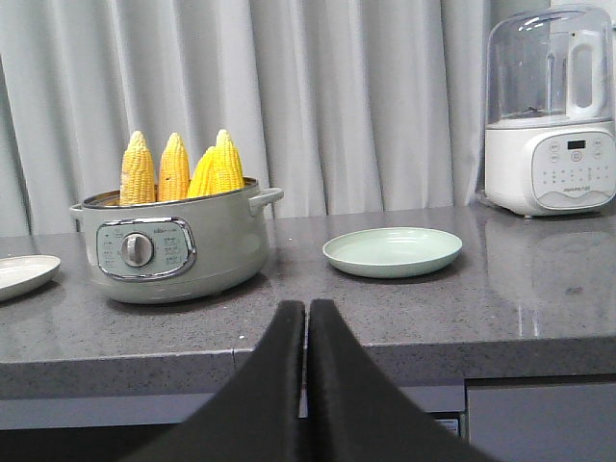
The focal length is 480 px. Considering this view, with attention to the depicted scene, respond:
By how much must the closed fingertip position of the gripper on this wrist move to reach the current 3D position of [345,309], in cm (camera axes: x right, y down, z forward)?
(4.3, 7.7, 42.6)

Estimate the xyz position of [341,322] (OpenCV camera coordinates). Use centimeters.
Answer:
(0.7, 2.3, 10.4)

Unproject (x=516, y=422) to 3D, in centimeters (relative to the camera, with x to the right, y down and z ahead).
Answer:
(20.5, 20.3, 47.3)

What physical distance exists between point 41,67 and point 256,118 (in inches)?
19.89

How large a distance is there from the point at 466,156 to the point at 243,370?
103.5 cm

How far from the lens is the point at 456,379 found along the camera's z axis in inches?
18.50

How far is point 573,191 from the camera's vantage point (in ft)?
2.711

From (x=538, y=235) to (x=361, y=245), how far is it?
0.933 feet

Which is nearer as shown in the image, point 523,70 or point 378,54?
point 523,70

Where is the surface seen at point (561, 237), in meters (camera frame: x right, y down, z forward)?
(0.393, 0.033, 0.744)

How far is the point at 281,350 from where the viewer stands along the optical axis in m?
0.090

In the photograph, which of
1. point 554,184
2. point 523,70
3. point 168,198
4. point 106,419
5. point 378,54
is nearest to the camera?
point 106,419

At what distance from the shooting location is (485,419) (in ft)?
1.561

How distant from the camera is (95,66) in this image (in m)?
1.069

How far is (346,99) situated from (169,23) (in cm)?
40.8

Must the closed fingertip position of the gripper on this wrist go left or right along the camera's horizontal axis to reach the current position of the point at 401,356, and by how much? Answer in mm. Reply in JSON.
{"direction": "right", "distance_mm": 90}

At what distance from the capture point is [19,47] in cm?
106.4

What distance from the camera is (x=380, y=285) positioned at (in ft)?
1.996

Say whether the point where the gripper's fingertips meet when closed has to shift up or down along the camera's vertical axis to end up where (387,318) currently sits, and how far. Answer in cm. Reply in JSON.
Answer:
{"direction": "down", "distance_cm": 8.0}

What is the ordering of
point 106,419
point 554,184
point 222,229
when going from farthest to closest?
point 554,184
point 222,229
point 106,419

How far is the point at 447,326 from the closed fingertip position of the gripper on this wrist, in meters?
0.395

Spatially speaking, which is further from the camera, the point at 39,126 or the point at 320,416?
the point at 39,126

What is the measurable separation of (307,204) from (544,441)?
2.298 ft

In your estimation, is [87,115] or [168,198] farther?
[87,115]

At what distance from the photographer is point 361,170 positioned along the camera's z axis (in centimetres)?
105.8

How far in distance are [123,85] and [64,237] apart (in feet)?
1.224

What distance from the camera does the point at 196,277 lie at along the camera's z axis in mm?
576
